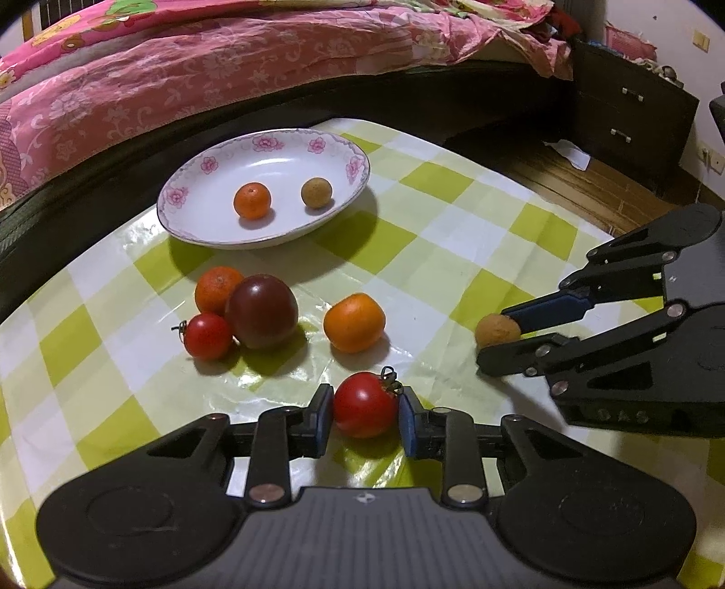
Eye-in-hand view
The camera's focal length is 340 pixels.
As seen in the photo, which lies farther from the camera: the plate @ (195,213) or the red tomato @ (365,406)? plate
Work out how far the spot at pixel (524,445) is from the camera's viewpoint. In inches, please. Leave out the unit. 3.0
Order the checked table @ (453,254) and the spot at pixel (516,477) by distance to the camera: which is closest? spot at pixel (516,477)
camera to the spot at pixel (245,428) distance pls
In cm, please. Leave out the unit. 9.6
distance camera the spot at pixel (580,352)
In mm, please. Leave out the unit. 114
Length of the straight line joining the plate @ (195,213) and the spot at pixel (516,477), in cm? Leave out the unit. 28.9
